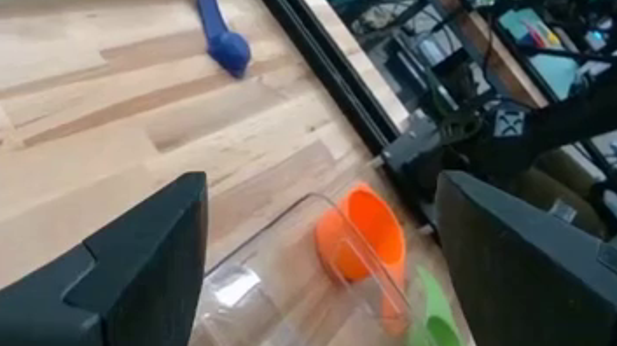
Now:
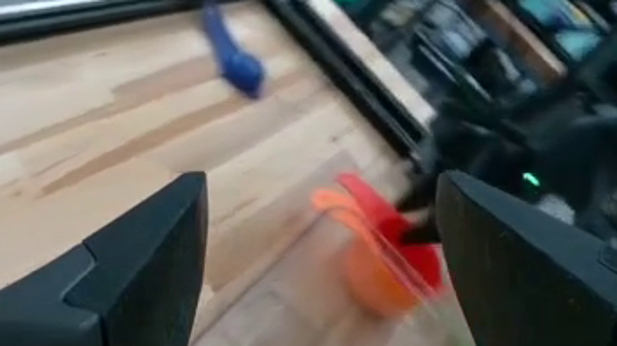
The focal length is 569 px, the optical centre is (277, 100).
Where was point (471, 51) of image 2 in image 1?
[443, 62]
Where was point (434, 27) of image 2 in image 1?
[412, 33]
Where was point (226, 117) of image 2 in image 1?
[209, 93]
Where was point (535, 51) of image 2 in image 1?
[509, 68]
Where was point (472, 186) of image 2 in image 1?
on the gripper
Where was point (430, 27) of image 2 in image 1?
[409, 33]
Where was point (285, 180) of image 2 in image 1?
[261, 162]
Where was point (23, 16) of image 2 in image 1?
out of view
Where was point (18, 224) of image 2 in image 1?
out of view
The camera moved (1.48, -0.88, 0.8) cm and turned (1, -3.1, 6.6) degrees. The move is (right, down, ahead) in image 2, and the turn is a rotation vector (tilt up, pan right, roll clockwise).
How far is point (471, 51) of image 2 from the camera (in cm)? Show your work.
Match in image 1: (443, 62)
Lens distortion: small
Corrected for the turn = (443, 62) rotated by (-1, 3.1, -6.6) degrees = (472, 50)
Disparity in x = 472 - 471 = 1 px, too small to triangulate
Depth by eye ≈ 228.0 cm
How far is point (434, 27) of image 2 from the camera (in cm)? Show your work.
Match in image 1: (412, 33)
Lens distortion: small
Corrected for the turn = (412, 33) rotated by (-1, 3.1, -6.6) degrees = (436, 25)
Disparity in x = 436 - 434 = 2 px, too small to triangulate
Depth by eye ≈ 243.0 cm
